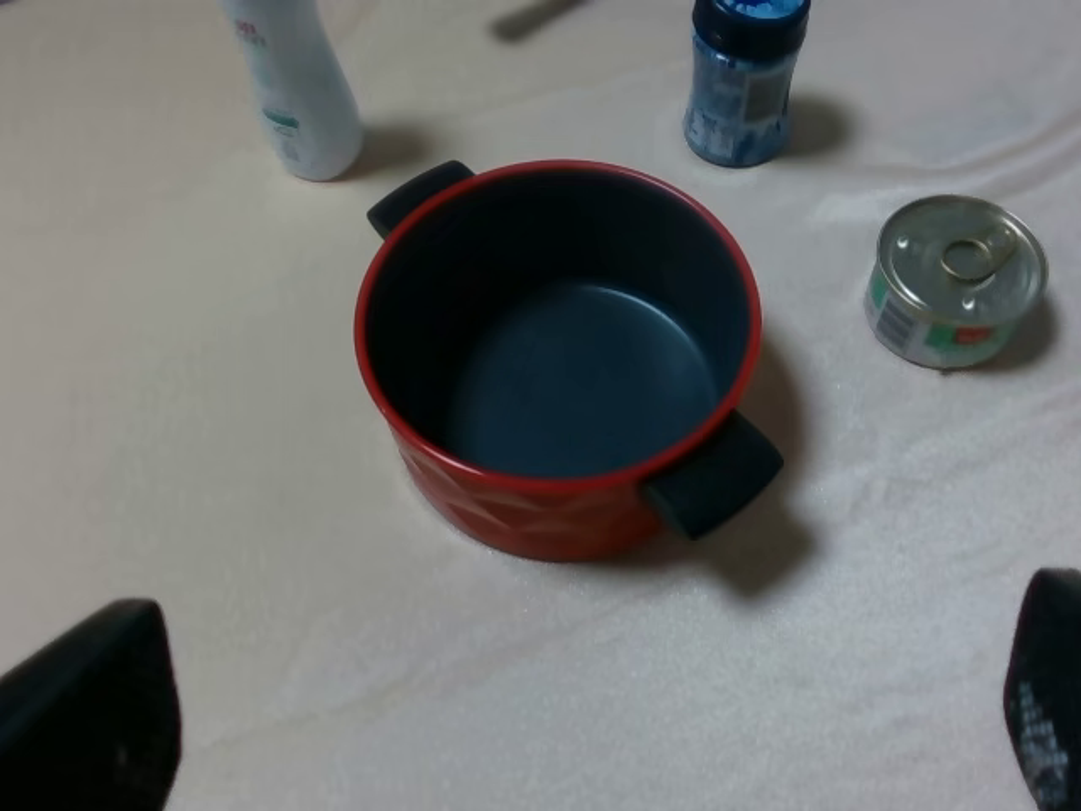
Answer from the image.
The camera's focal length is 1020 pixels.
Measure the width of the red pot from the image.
136 millimetres
